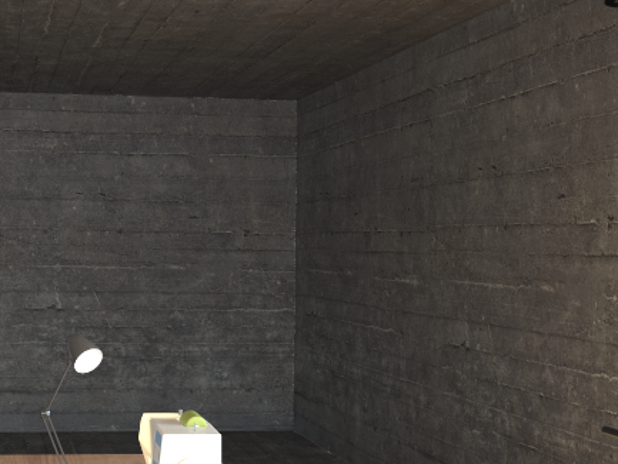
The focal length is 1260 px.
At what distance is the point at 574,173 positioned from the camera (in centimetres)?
537

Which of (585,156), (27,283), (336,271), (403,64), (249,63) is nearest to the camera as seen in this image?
(585,156)

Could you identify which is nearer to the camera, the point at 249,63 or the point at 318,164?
the point at 249,63

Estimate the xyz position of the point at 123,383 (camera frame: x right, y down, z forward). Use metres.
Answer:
(-1.43, 1.17, 9.64)

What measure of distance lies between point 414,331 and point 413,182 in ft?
2.79

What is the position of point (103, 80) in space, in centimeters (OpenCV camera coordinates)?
(-145, -107, 879)

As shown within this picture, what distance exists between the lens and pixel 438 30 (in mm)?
6832

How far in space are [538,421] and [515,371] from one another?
12.2 inches

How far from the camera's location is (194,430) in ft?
7.70

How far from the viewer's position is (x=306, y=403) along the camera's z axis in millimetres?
9585

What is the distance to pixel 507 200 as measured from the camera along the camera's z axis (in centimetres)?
602

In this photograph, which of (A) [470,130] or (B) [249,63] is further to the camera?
(B) [249,63]

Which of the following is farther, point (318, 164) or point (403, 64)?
point (318, 164)

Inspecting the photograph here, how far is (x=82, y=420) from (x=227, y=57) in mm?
3341

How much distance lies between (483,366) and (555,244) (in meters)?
0.98

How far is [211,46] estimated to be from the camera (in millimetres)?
7305

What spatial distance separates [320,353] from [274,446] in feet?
2.45

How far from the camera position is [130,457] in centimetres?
360

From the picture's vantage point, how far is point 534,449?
571cm

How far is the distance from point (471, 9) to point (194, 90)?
352 cm

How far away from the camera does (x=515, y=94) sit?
5.95 metres

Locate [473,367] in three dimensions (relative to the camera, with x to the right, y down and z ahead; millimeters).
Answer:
(802, 671, 6403)

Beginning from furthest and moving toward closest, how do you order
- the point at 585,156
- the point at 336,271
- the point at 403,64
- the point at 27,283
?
the point at 27,283, the point at 336,271, the point at 403,64, the point at 585,156
